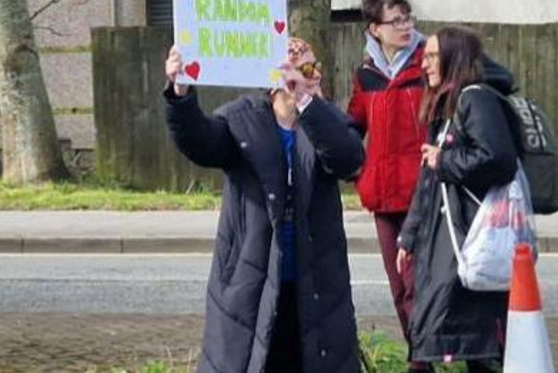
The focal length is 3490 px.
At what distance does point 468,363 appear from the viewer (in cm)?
1494

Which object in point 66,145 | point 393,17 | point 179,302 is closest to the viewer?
point 393,17

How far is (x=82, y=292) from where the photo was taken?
90.3 ft

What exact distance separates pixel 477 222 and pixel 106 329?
319 inches

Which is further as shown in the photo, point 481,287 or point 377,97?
point 377,97

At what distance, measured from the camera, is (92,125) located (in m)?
52.1

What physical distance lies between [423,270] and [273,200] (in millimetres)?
2589

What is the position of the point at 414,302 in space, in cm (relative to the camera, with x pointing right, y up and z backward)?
(58, -50, -1495)

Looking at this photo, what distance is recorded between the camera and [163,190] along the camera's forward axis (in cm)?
4533

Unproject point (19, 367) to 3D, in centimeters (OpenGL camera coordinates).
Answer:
(-145, -101, -1949)

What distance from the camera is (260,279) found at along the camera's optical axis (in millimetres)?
12311

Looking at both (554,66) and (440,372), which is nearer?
(440,372)

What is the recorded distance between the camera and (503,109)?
47.7 ft

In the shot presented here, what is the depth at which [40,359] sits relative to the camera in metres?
20.0

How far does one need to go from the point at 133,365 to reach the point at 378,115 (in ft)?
10.5

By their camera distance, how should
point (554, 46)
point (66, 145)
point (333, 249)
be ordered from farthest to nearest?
point (66, 145) > point (554, 46) > point (333, 249)

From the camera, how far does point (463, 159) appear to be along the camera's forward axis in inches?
565

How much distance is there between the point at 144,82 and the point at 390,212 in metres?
28.6

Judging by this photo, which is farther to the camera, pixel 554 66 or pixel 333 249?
pixel 554 66

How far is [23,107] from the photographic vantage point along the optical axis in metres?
45.0

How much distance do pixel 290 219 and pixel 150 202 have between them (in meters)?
29.4

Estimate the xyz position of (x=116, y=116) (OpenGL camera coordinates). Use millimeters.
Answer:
(-2133, 917, -45784)

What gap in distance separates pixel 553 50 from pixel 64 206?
6.19 meters
